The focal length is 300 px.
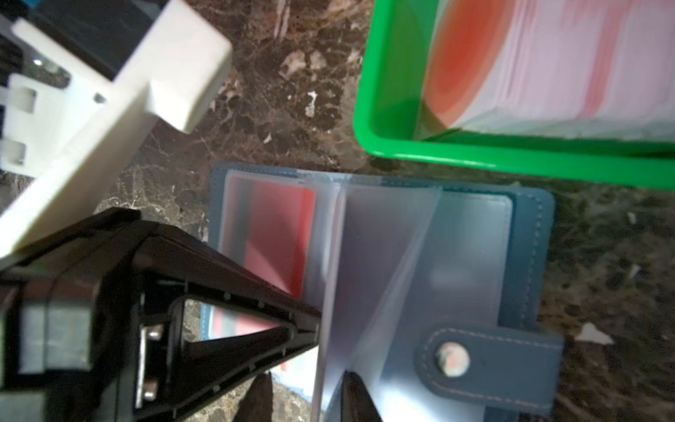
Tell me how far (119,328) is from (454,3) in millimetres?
146

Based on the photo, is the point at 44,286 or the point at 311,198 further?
the point at 311,198

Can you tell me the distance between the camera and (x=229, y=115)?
0.18 m

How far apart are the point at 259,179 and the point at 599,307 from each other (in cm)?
14.8

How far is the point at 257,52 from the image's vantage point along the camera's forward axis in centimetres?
17.3

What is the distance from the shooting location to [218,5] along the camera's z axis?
18.9 centimetres

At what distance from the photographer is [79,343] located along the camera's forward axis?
0.06 m

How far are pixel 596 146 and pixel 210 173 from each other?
0.18m

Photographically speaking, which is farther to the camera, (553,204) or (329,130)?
(329,130)

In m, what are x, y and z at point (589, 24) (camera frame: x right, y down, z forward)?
(0.052, -0.037, 0.071)

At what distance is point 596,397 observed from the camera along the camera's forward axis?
0.10 meters

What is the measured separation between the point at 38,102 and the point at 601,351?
201 millimetres

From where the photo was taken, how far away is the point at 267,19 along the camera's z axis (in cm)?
17.0

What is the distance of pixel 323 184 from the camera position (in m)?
0.15

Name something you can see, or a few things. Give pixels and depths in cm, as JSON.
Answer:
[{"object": "slate-blue card holder", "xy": [524, 229], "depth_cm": 10.7}, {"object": "red card", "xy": [278, 238], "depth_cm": 15.3}, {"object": "green tray", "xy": [387, 143], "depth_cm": 9.4}]

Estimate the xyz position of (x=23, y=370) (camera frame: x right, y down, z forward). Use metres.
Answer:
(-0.070, 0.033, 0.057)

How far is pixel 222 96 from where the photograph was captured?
0.18 metres

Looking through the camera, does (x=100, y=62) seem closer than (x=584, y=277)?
Yes
